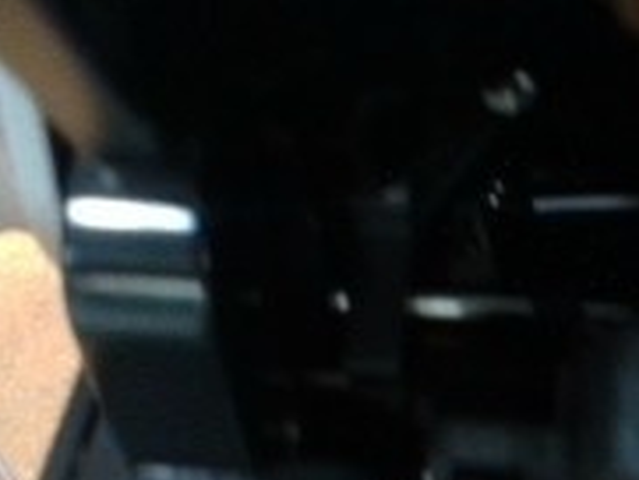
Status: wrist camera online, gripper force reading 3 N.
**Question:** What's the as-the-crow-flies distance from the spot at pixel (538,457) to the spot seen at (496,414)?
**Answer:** It's about 0.4 centimeters.

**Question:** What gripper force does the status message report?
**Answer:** 3 N

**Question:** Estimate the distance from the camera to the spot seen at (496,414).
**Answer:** Looks like 8.0 centimeters.

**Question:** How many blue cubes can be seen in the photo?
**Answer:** There are no blue cubes to be seen.

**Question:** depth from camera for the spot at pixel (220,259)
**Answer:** Roughly 8.1 centimeters.

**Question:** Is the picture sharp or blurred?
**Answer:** Blurred

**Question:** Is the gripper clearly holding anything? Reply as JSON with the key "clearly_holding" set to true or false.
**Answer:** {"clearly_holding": false}

